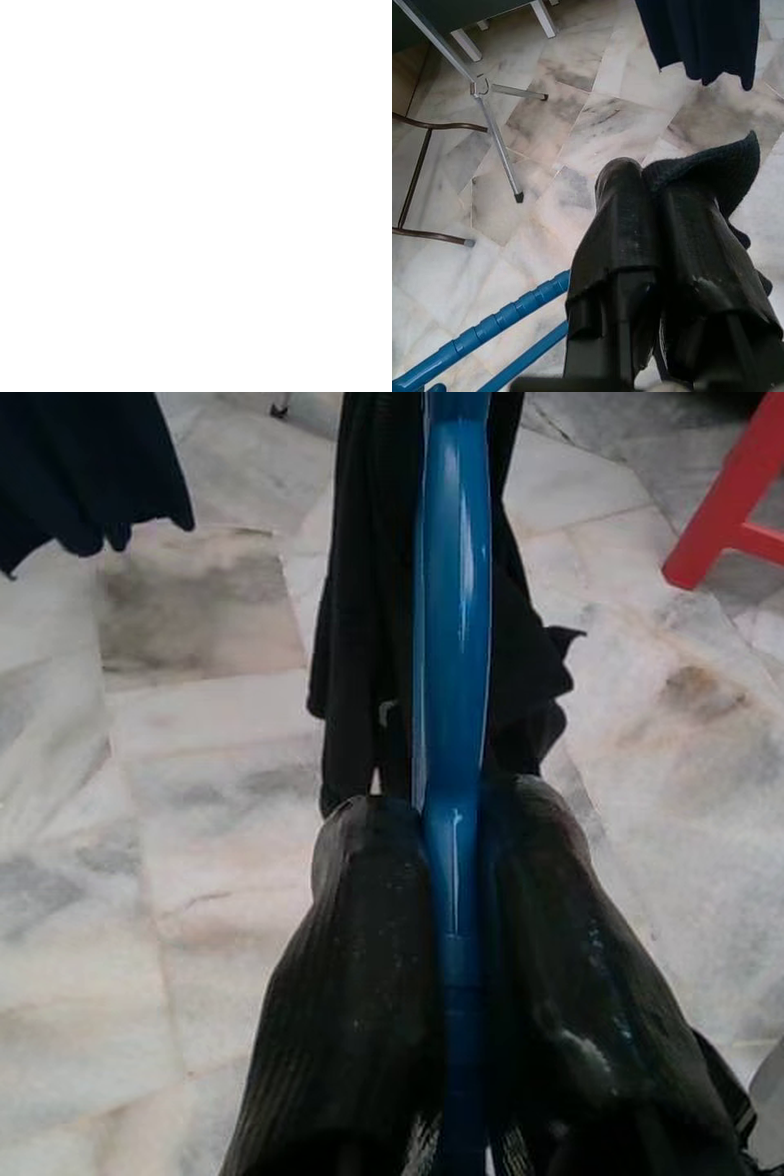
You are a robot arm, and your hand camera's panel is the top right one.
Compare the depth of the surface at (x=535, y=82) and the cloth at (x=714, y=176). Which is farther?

The surface at (x=535, y=82).

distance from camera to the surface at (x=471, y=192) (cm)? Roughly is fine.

119 cm.

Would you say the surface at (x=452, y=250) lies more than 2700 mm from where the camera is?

No.

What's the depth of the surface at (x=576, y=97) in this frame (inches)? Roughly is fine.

48 in.

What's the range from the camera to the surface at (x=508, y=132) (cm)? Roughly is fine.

126 cm.

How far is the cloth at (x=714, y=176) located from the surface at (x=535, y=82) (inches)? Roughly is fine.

53 in.

